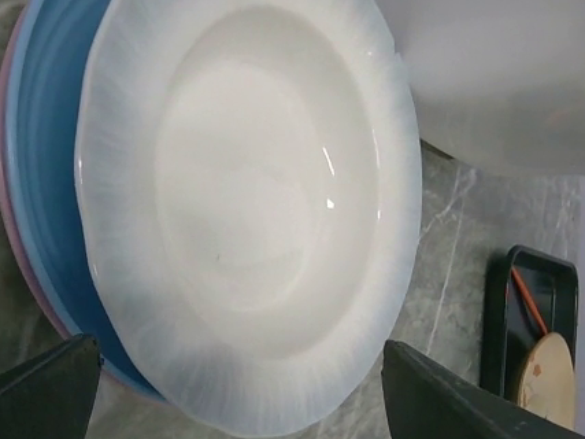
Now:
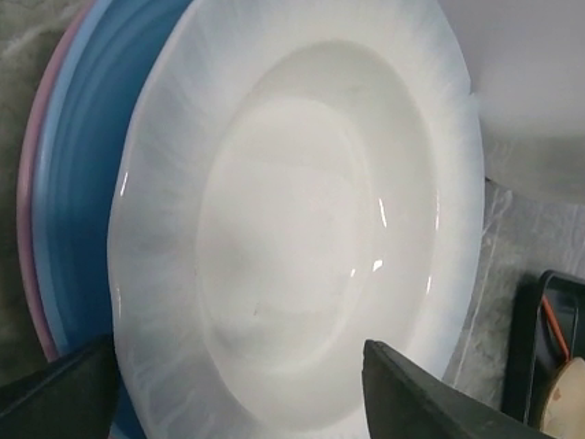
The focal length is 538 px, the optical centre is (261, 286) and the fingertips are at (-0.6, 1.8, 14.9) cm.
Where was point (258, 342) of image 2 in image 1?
[228, 285]
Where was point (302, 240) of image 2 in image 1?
[258, 193]
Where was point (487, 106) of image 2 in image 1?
[420, 70]
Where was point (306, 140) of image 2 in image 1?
[250, 101]
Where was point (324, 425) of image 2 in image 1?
[296, 354]
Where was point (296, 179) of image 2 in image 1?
[245, 136]
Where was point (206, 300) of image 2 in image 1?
[175, 250]
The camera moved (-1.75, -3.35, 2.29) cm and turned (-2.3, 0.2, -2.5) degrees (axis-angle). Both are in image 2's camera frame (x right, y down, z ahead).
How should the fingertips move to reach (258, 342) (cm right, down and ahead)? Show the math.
Same point in image 1: (228, 285)
Lens distortion: small
Corrected for the turn = (228, 285) rotated by (2.3, -0.2, 2.5) degrees = (227, 262)
Shift in y = 262 - 342 = -80 px
Pixels from centre = 262 - 286 = -24 px
Depth = (focal length * move down - pixels from centre * move ahead) / shift = (538 * (-3.35) - (-24) * 2.29) / (-80) = (-1802.3 - (-54.96)) / (-80) = -1747.34 / (-80) = 21.8 cm
Right of the camera = (x - centre x) * depth / focal length = (258 - 261) * 21.8 / 538 = -0.1 cm
Down from the camera = (y - centre y) * depth / focal length = (342 - 286) * 21.8 / 538 = 2.3 cm
Offset = (right, down, depth) - fingertips = (-0.1, 2.3, 21.8) - (-0.6, 1.8, 14.9) = (0.5, 0.5, 6.9) cm
Between the fingers? no
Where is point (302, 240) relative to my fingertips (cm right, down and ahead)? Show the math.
Same point in image 1: (258, 193)
Lens distortion: small
Corrected for the turn = (258, 193) rotated by (2.3, -0.2, 2.5) degrees = (261, 171)
Shift in y = 171 - 240 = -69 px
Pixels from centre = 171 - 286 = -115 px
Depth = (focal length * move down - pixels from centre * move ahead) / shift = (538 * (-3.35) - (-115) * 2.29) / (-69) = (-1802.3 - (-263.35)) / (-69) = -1538.95 / (-69) = 22.3 cm
Right of the camera = (x - centre x) * depth / focal length = (302 - 261) * 22.3 / 538 = 1.7 cm
Down from the camera = (y - centre y) * depth / focal length = (240 - 286) * 22.3 / 538 = -1.9 cm
Offset = (right, down, depth) - fingertips = (1.7, -1.9, 22.3) - (-0.6, 1.8, 14.9) = (2.3, -3.7, 7.4) cm
Between the fingers? no
